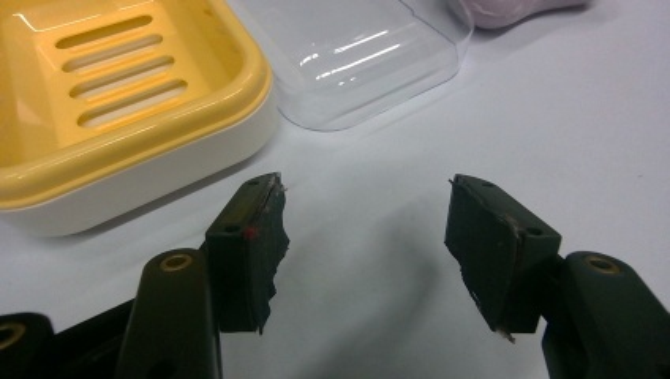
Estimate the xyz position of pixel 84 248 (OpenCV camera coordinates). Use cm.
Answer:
(-8.4, 2.0, 11.4)

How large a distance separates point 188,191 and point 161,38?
0.084 metres

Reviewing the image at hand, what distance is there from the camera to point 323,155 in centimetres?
13.5

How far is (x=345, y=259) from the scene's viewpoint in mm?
113

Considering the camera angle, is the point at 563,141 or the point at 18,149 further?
the point at 563,141

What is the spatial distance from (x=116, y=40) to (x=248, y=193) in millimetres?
129

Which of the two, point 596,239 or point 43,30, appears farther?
point 43,30

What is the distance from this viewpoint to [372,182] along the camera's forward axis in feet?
0.423

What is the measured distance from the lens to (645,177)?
132 millimetres

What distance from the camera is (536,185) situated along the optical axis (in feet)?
0.424

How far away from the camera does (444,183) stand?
0.129 metres

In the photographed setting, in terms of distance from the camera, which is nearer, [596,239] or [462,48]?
[596,239]

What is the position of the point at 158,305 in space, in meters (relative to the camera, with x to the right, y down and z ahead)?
(-0.029, 0.019, 0.056)

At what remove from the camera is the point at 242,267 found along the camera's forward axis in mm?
69

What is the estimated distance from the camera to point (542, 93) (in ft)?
0.507

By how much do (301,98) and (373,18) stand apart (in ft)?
0.237

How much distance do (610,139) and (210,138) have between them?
0.515 feet
